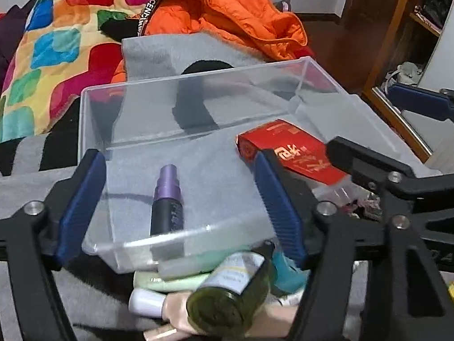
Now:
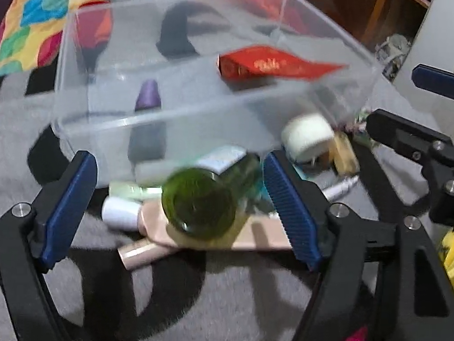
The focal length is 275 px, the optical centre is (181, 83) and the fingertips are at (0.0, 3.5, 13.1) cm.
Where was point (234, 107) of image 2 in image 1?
[255, 219]
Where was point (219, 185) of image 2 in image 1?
[239, 304]
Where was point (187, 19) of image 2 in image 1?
[204, 85]
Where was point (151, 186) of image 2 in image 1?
[173, 280]
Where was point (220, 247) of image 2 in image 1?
[235, 335]
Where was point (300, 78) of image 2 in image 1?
[320, 175]
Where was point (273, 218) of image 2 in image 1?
[284, 305]
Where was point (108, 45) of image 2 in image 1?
[124, 114]
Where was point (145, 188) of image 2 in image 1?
[167, 281]
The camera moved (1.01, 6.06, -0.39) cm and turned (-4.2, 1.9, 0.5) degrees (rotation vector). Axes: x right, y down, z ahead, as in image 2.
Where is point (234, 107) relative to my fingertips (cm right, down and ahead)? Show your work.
In image 1: (255, 219)
Lens distortion: too large to triangulate
Estimated depth ≈ 16.9 cm
Right of the camera = (x − centre x) × depth ÷ focal length = (234 − 181) × 16.9 ÷ 275 = 3.3 cm
Down from the camera = (y − centre y) × depth ÷ focal length = (107 − 83) × 16.9 ÷ 275 = 1.5 cm
From the fingertips = (right, down, depth) − fingertips = (3.3, 1.5, 16.9) − (0.0, 3.5, 13.1) = (3.3, -2.0, 3.8) cm
If I closed now, would that point be between the fingertips? no
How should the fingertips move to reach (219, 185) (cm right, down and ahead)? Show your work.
In image 1: (239, 304)
Lens distortion: too large to triangulate
Estimated depth ≈ 12.1 cm
Right of the camera ≈ 1.8 cm
Down from the camera ≈ 4.8 cm
From the fingertips = (right, down, depth) − fingertips = (1.8, 4.8, 12.1) − (0.0, 3.5, 13.1) = (1.8, 1.3, -1.0) cm
If I closed now, would that point be between the fingertips? yes
